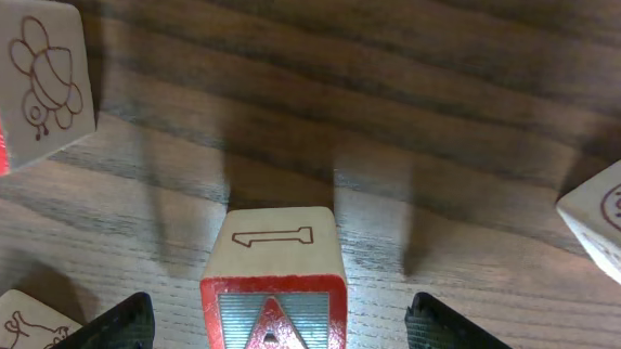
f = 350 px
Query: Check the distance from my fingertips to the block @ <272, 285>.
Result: 0.030 metres
